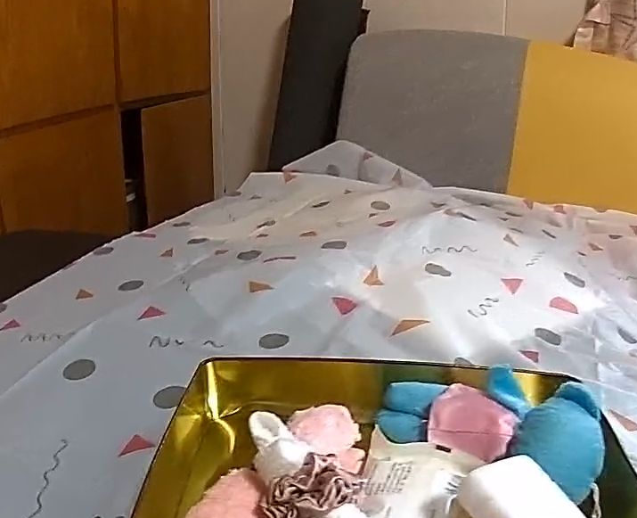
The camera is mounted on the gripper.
Operator: What's the distance from my viewpoint to point 317,94? Use a full sentence.
Robot: In camera coordinates, point 317,94 has a depth of 1.257 metres.
Operator: What's the distance from my viewpoint to point 537,218? Use a full sentence.
Robot: In camera coordinates, point 537,218 has a depth of 0.933 metres.
Operator: What's the distance from my viewpoint to point 524,324? Use a full sentence.
Robot: In camera coordinates, point 524,324 has a depth of 0.545 metres.
Operator: What's the distance from my viewpoint to point 566,209? Use a full sentence.
Robot: In camera coordinates, point 566,209 has a depth of 0.971 metres.
